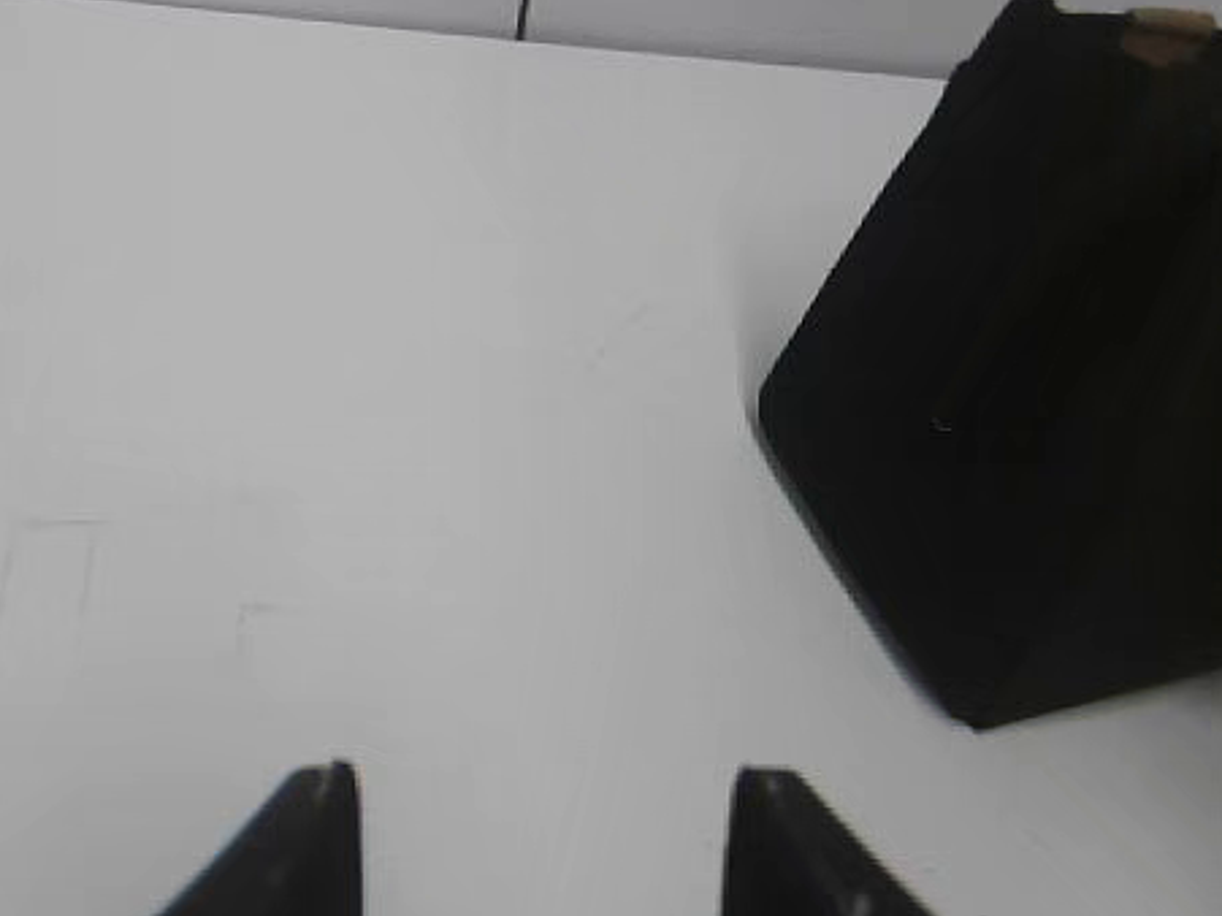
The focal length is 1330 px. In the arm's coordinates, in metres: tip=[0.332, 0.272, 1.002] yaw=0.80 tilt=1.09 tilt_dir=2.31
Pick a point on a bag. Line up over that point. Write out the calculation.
Bag: at (1063, 388)
Where the gripper would land: below the image
Offset right in the image ≈ 0.154 m
Offset up in the image ≈ 0.207 m
Image right, in the arm's axes = (cos(yaw), sin(yaw)) = (cos(0.80), sin(0.80)) = (0.697, 0.717)
Image up, in the arm's axes = (-sin(yaw), cos(yaw)) = (-0.717, 0.697)
Move = offset right × image right + offset up × image up = 0.154 × (0.697, 0.717) + 0.207 × (-0.717, 0.697) = (-0.041, 0.255) m
Goal = tip + move = (0.332, 0.272) + (-0.041, 0.255) = (0.291, 0.527) m
Distance to move = √((-0.041)² + 0.255²) = 0.258 m
Lined up to begin with (within 0.02 m)? 0.258 ≥ 0.02, so no
